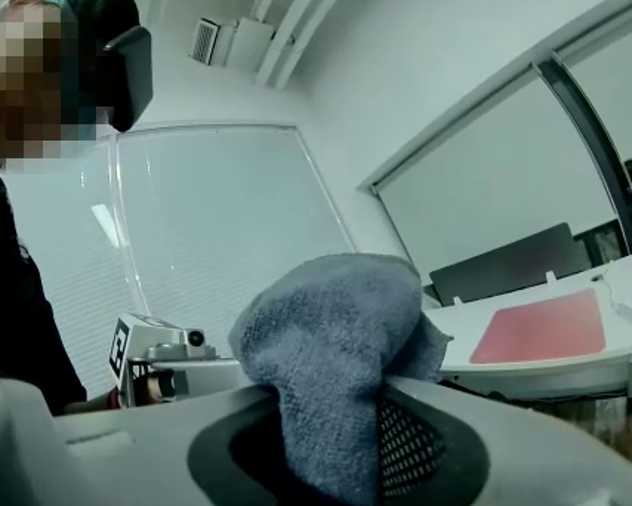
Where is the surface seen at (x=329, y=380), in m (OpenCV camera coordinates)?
(0.004, 0.048, 0.076)

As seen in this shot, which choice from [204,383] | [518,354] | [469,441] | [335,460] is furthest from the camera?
[518,354]

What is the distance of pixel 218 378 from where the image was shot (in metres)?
0.139

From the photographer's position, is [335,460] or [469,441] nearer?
[469,441]

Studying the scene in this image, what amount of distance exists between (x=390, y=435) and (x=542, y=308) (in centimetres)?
77.4

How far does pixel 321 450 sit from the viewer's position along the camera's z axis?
69 millimetres

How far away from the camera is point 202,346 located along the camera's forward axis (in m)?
0.214

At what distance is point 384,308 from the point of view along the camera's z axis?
9.1 centimetres

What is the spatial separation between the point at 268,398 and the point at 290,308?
0.037 meters

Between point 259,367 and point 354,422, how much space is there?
4.3cm

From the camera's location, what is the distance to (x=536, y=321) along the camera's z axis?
1.434 feet

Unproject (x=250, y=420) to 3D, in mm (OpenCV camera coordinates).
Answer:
(-25, 58, 67)

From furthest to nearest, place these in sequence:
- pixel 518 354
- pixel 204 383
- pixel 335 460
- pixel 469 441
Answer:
1. pixel 518 354
2. pixel 204 383
3. pixel 335 460
4. pixel 469 441

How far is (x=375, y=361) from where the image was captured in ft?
0.261

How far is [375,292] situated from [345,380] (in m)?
0.039

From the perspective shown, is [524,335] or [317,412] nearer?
[317,412]

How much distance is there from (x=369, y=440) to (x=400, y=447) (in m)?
0.013

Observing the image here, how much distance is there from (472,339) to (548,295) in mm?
315

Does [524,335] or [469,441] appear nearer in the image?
[469,441]

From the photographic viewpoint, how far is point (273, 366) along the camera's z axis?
7.9cm

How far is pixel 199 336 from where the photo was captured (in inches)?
8.71

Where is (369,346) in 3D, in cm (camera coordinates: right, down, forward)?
(2.0, 3.7, 8.1)

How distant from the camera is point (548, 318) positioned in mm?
411
